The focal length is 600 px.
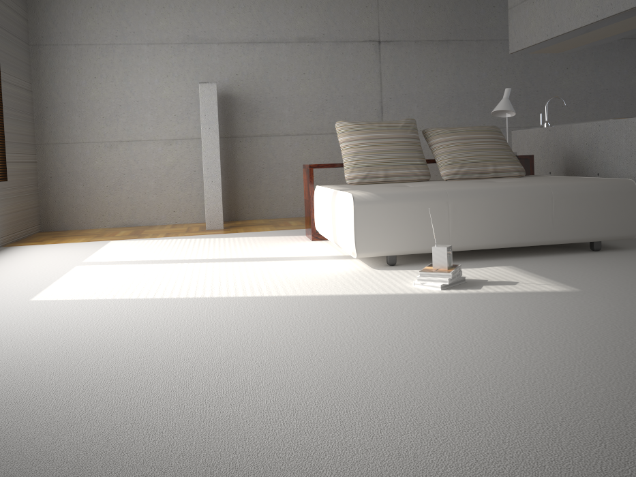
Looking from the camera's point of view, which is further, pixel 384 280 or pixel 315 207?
pixel 315 207

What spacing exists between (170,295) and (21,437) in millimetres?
1809

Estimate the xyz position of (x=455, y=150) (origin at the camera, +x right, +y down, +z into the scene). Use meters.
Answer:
(1.26, -0.80, 5.46)

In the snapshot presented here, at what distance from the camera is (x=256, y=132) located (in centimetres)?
780

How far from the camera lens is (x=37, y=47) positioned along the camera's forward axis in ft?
23.7

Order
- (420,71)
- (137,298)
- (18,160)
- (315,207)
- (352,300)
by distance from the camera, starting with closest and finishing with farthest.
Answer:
(352,300) → (137,298) → (315,207) → (18,160) → (420,71)

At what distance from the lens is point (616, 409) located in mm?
1810

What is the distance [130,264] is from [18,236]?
8.77ft

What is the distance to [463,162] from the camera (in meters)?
5.39

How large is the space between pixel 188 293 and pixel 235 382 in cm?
156

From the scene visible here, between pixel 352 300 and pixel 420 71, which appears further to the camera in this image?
pixel 420 71

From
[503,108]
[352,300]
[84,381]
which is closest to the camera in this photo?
[84,381]

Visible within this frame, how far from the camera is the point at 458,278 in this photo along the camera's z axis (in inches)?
141

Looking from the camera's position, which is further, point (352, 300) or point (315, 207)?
point (315, 207)

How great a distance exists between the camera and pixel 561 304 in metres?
3.02

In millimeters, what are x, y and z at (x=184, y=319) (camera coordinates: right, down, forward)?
(-662, 397, 3028)

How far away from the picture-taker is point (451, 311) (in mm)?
2963

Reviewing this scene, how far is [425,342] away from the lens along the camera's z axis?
2508mm

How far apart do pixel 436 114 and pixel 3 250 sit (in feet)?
18.1

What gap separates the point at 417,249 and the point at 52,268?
2.82 m

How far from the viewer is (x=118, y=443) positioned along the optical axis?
1724mm

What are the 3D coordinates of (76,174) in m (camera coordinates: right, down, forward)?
(-3.03, -0.81, 7.50)

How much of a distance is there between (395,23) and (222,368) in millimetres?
6701
